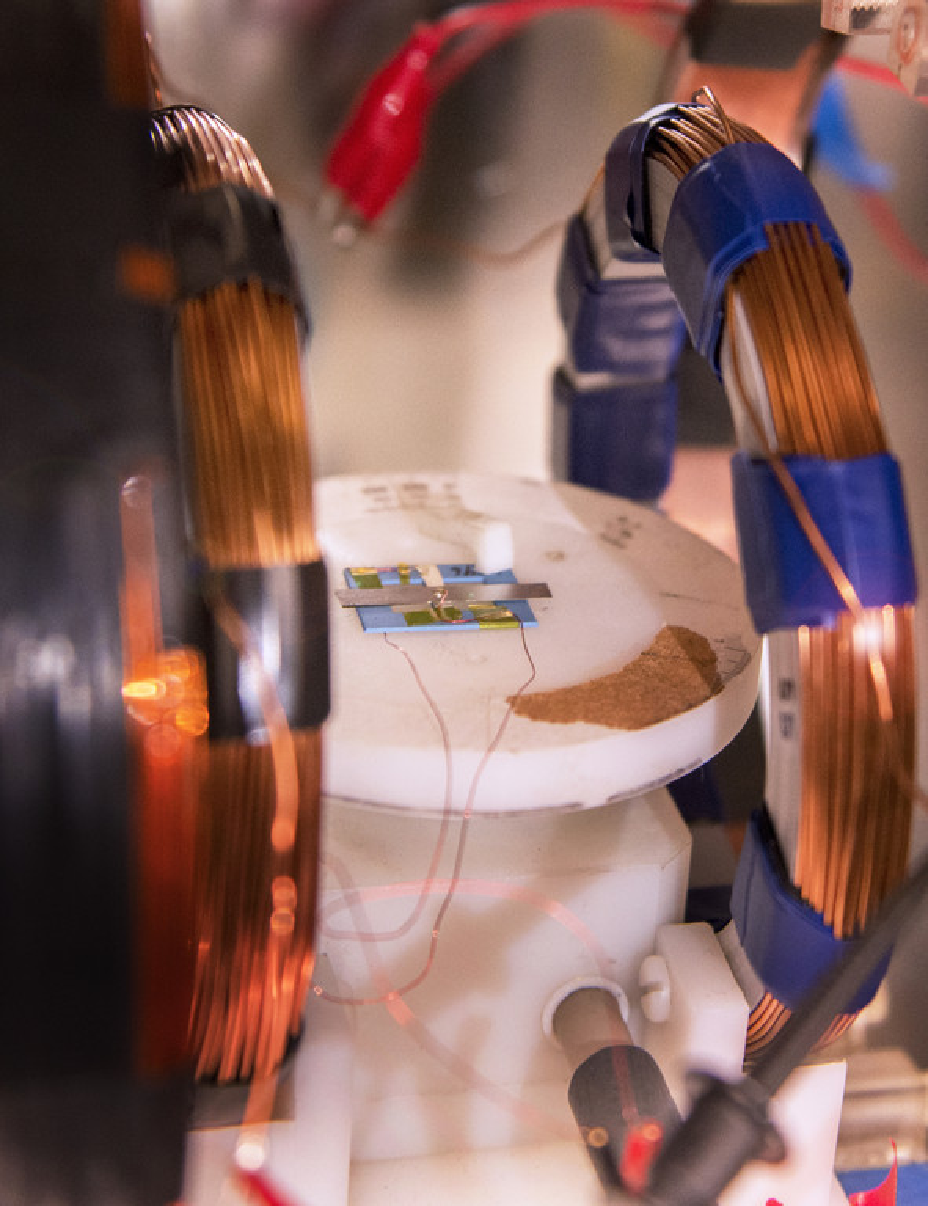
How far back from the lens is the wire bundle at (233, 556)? I'd say 196 millimeters.
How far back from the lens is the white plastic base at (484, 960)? I'd say 240 millimeters.
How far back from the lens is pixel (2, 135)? I'd say 183 millimeters.
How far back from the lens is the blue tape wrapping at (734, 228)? I'd say 213 millimeters.
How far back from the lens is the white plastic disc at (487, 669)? I'd say 249 millimeters.
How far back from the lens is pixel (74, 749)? I'd say 185 millimeters.
